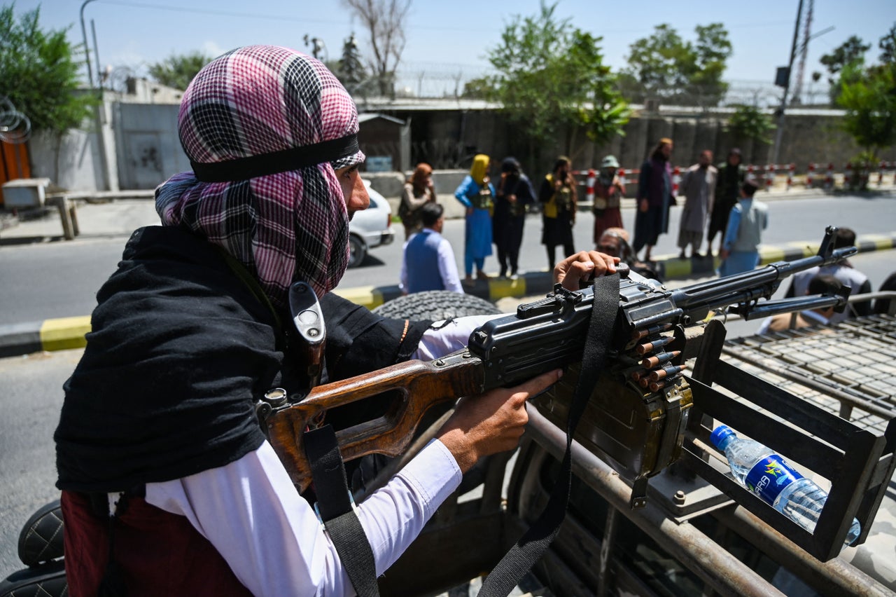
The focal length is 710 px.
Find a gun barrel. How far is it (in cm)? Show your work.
Location: (749, 282)
Edge pixels: (675, 304), (857, 250)
Span in the image = √((857 − 675)² + (304 − 250)²) = 190 px
True span ≈ 36.1 cm
Depth = focal length × true span ÷ span in the image = 710 × 36.1 ÷ 190 = 134.9 cm
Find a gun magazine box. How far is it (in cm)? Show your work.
Location: (624, 421)
Edge pixels: (537, 396), (683, 437)
Span in the image = √((683 − 537)² + (437 − 396)²) = 152 px
True span ≈ 24.5 cm
Depth = focal length × true span ÷ span in the image = 710 × 24.5 ÷ 152 = 114.4 cm
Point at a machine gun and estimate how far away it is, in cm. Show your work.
Location: (550, 344)
Edge pixels: (268, 434), (845, 299)
Span in the image = √((845 − 268)² + (434 − 299)²) = 593 px
True span ≈ 94.0 cm
Depth = focal length × true span ÷ span in the image = 710 × 94.0 ÷ 593 = 112.5 cm
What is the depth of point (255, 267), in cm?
97.4
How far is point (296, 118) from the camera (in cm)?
95.5
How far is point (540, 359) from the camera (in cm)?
115.1
